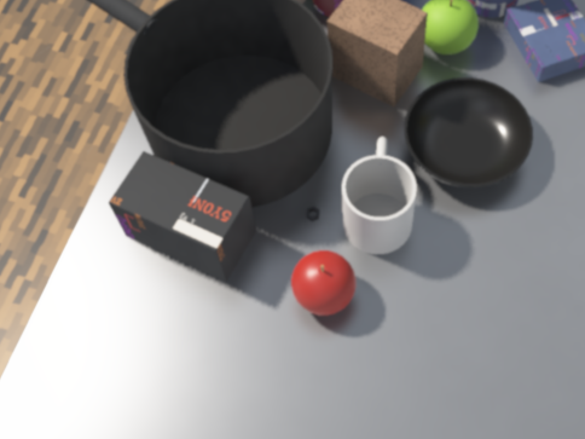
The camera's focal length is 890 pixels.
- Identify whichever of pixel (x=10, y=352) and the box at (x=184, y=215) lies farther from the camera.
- Pixel (x=10, y=352).
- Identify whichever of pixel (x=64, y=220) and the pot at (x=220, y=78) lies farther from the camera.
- Pixel (x=64, y=220).
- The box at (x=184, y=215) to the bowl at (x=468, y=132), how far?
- About 31.7 cm.
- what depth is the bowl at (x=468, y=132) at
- About 93.9 cm.
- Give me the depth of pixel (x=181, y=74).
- About 98.9 cm.
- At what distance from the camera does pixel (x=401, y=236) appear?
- About 86.8 cm.
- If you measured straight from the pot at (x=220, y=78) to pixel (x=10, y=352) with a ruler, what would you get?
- About 97.4 cm.
